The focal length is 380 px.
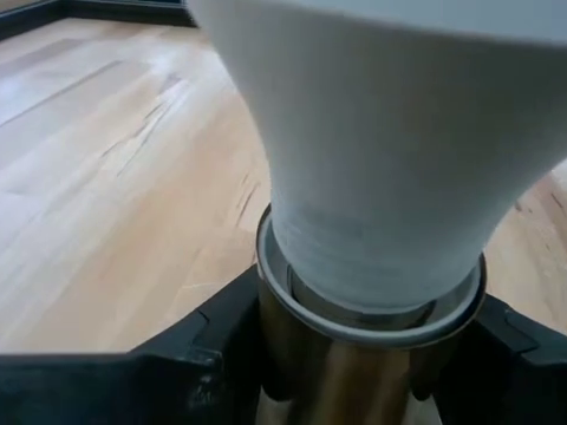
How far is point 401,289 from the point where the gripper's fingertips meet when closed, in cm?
4.9

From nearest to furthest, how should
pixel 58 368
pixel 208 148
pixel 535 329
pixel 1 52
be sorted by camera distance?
1. pixel 58 368
2. pixel 535 329
3. pixel 208 148
4. pixel 1 52

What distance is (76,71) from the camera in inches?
13.90

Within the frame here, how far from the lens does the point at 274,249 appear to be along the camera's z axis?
7.0 centimetres

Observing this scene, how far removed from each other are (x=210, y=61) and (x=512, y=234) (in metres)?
0.30

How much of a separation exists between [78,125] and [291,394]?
260mm

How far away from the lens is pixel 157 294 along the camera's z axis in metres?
0.16

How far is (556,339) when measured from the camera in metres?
0.06

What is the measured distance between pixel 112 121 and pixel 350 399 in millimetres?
265

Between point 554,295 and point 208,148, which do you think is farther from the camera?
point 208,148

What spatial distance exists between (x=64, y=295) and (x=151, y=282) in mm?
34

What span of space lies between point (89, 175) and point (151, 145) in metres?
0.04

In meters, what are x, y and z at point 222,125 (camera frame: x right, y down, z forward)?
(-0.041, -0.060, 0.268)

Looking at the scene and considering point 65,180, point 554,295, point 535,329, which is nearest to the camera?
point 535,329

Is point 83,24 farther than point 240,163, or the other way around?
point 83,24

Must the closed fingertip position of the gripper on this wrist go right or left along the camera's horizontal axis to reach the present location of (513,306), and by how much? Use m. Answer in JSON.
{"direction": "right", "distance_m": 0.074}

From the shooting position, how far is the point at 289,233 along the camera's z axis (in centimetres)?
6.3

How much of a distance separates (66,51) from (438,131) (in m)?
0.45

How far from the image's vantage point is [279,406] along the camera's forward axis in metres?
0.08

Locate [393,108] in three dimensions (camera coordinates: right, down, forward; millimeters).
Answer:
(12, -11, 40)

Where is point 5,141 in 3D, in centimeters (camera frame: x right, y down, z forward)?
(-17.7, -4.6, 25.5)

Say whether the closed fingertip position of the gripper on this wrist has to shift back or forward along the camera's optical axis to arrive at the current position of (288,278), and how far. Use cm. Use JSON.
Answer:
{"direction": "back", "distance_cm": 4.1}

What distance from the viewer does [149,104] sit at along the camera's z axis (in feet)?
0.97

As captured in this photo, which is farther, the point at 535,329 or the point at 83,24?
the point at 83,24

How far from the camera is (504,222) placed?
185 millimetres

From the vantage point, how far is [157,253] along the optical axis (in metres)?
0.17

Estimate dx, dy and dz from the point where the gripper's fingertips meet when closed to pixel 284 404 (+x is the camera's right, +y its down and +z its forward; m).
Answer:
(-0.017, 0.021, -0.027)
